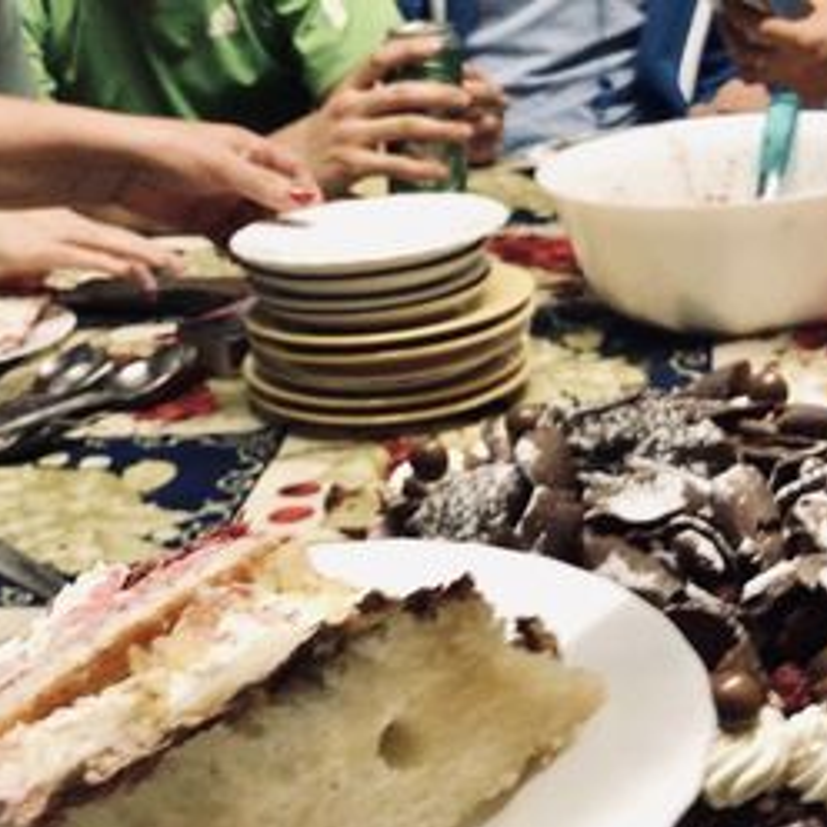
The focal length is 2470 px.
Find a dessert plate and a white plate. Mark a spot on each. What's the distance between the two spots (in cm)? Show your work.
Dessert plate: at (465, 321), depth ~ 137.6 cm
White plate: at (368, 235), depth ~ 147.5 cm
Offset in the image plane ~ 7.6 cm
Depth offset = 147.5 - 137.6 = 9.9 cm
Straight-line distance = sqrt(offset in the image plane**2 + depth offset**2) = sqrt(7.6**2 + 9.9**2) = 12.5 cm
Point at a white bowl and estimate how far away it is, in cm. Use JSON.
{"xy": [735, 241], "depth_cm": 135.9}
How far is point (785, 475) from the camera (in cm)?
108.1
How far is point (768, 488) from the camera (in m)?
1.071
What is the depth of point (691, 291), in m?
1.396
